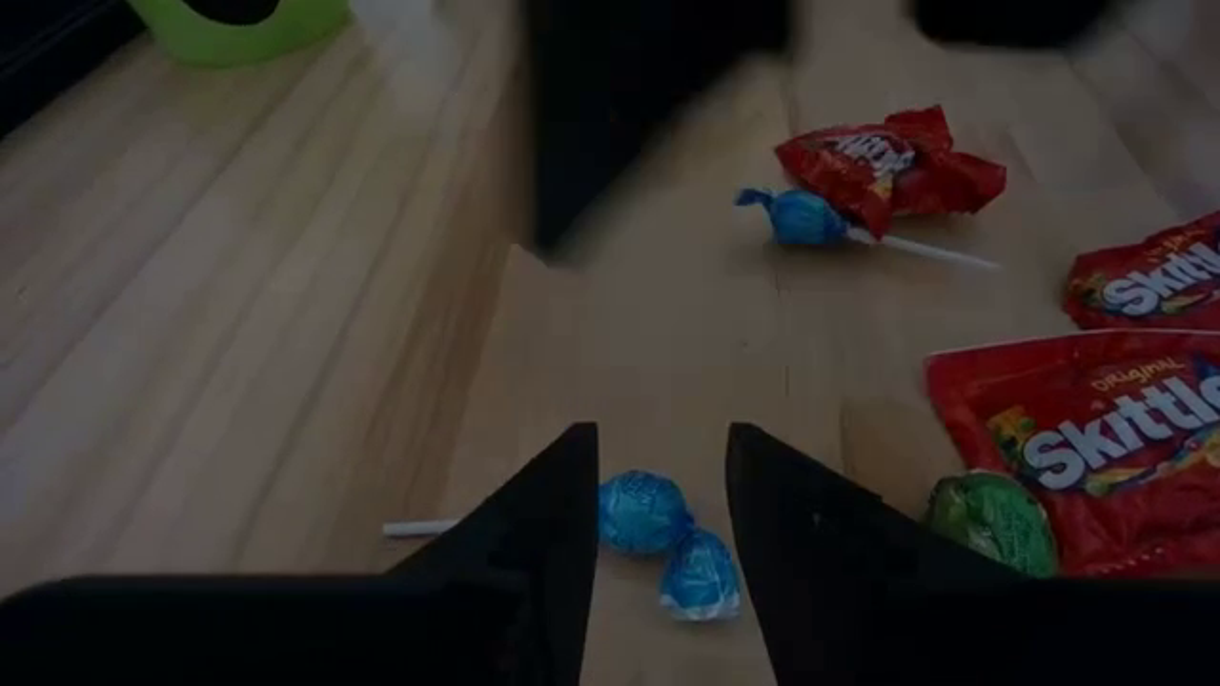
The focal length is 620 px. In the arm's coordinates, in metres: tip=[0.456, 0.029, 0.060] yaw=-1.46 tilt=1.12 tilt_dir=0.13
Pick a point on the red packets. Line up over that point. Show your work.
Red packets: at (1085, 429)
Spot straight below the gripper: (670, 572)
Error right in the picture ≈ 0.108 m
Error up in the picture ≈ 0.030 m
Picture right, in the arm's axes = (cos(yaw), sin(yaw)) = (cos(-1.46), sin(-1.46)) = (0.111, -0.994)
Picture up, in the arm's axes = (-sin(yaw), cos(yaw)) = (0.994, 0.111)
Move = error right × picture right + error up × picture up = 0.108 × (0.111, -0.994) + 0.030 × (0.994, 0.111) = (0.042, -0.104) m
Goal = tip + move = (0.456, 0.029) + (0.042, -0.104) = (0.498, -0.075) m
Length of the move = √(0.042² + (-0.104)²) = 0.112 m
Lined up to begin with (within 0.02 m)? 0.112 ≥ 0.02, so no
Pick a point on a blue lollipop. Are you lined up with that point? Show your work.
Blue lollipop: at (645, 513)
Spot straight below the gripper: (670, 572)
Error right in the picture ≈ -0.005 m
Error up in the picture ≈ 0.012 m
Picture right, in the arm's axes = (cos(yaw), sin(yaw)) = (cos(-1.46), sin(-1.46)) = (0.111, -0.994)
Picture up, in the arm's axes = (-sin(yaw), cos(yaw)) = (0.994, 0.111)
Move = error right × picture right + error up × picture up = -0.005 × (0.111, -0.994) + 0.012 × (0.994, 0.111) = (0.011, 0.006) m
Goal = tip + move = (0.456, 0.029) + (0.011, 0.006) = (0.467, 0.035) m
Length of the move = √(0.011² + 0.006²) = 0.013 m
Lined up (within 0.02 m)? 0.013 < 0.02, so yes
